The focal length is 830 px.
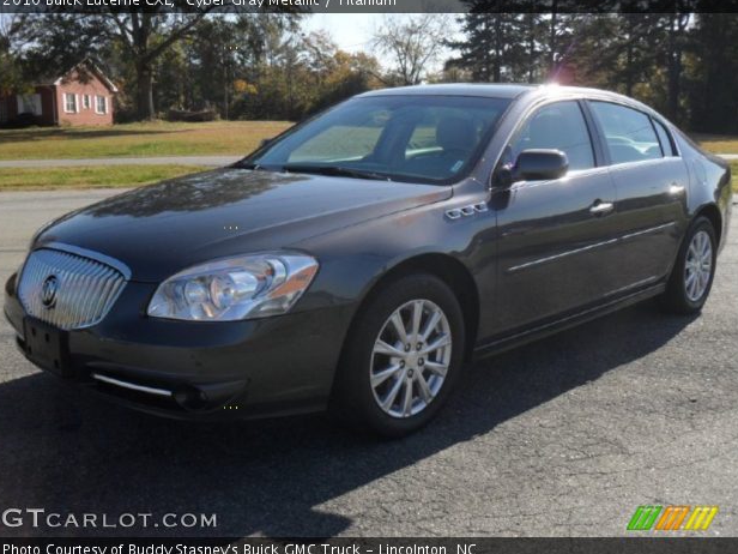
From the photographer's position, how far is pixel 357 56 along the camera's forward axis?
79125 millimetres

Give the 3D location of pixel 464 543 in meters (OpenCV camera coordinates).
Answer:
(0.33, 0.94, 2.91)

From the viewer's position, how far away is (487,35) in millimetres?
64272

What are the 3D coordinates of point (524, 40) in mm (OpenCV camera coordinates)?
(12157, -18542, 64839)

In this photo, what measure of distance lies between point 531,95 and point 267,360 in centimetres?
245

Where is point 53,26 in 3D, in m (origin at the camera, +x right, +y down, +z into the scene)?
(-17.36, -13.74, 45.47)

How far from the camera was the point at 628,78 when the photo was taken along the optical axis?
2431 inches

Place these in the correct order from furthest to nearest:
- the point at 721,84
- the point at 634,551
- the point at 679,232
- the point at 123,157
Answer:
the point at 721,84
the point at 123,157
the point at 679,232
the point at 634,551

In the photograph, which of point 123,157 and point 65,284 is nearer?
point 65,284

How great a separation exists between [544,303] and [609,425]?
2.56ft

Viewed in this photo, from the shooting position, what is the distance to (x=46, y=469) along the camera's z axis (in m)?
3.40

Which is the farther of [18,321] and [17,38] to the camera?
[17,38]

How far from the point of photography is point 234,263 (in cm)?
329

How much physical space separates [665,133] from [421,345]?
3103 millimetres

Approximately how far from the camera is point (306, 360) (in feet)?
11.0

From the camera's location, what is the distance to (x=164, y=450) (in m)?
3.62

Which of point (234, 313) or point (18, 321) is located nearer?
point (234, 313)

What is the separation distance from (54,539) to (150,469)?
0.59 meters

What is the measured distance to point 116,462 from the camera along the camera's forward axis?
348 centimetres

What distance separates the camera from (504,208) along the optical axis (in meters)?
4.20

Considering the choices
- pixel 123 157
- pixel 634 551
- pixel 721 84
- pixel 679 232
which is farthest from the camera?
pixel 721 84

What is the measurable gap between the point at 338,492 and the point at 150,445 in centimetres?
94

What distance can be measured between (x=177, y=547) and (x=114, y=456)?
82 centimetres
